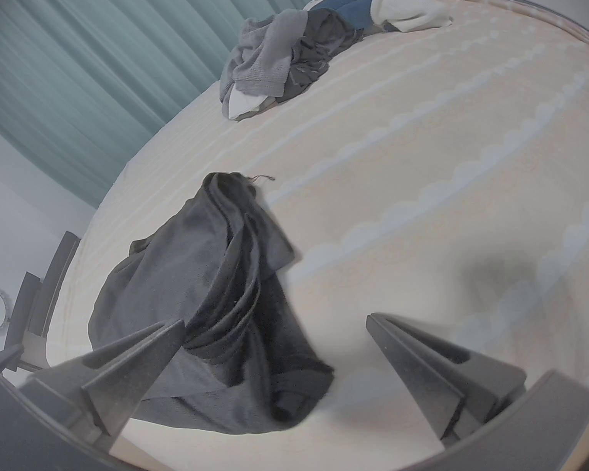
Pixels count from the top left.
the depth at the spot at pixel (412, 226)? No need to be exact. about 111 mm
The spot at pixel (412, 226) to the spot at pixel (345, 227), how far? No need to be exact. about 41 mm
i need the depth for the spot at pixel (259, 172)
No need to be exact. about 206 mm
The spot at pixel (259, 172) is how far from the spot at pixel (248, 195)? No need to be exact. about 54 mm
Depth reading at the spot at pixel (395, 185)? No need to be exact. about 128 mm
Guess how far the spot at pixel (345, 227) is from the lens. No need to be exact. about 131 mm
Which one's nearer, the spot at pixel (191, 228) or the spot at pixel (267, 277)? the spot at pixel (267, 277)
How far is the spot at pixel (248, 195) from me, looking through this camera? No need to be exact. about 164 mm
